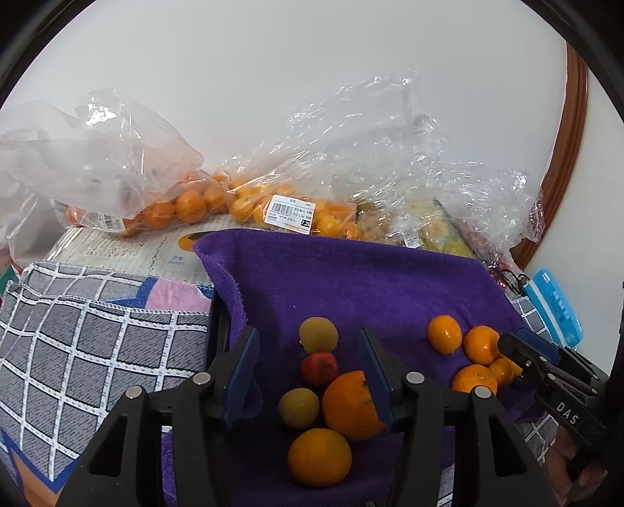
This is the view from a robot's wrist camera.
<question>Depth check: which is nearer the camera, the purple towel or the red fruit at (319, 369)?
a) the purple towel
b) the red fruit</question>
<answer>b) the red fruit</answer>
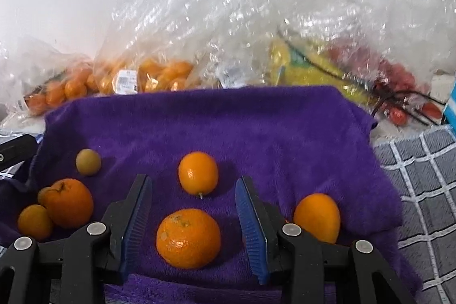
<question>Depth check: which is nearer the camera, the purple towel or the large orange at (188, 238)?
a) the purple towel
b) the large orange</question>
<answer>b) the large orange</answer>
